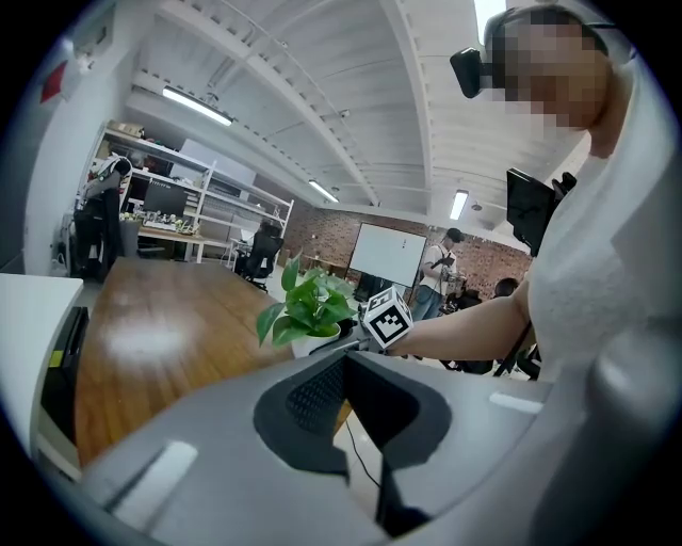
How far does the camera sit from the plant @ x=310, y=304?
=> 0.9 feet
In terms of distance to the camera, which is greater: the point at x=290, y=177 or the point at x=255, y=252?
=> The point at x=290, y=177
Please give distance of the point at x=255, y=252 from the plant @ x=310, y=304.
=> 7.6 feet
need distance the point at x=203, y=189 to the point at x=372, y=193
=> 11.9 feet
